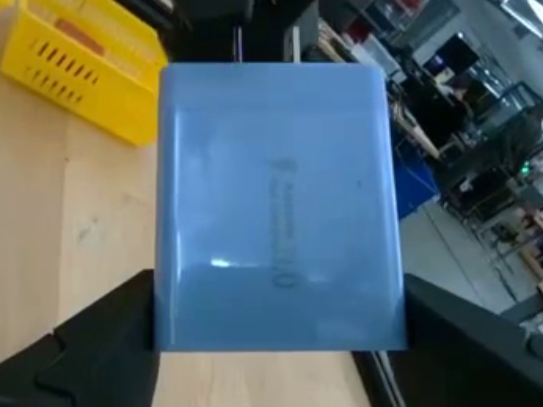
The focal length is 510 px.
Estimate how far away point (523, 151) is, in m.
4.482
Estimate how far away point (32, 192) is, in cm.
30.8
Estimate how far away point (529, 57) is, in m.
4.384
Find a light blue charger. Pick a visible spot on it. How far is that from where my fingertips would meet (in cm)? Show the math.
Where the fingertips would meet: pixel (270, 289), depth ~ 10.9 cm
Light blue charger: pixel (278, 269), depth ~ 9.0 cm
Forward = object depth - fingertip depth = 9.0 - 10.9 = -1.9 cm
Right of the fingertips ~ 0.0 cm
Down from the fingertips ~ -0.7 cm
Distance = sqrt(forward**2 + right**2 + down**2) = sqrt((-1.9)**2 + 0.0**2 + (-0.7)**2) = 2.0 cm
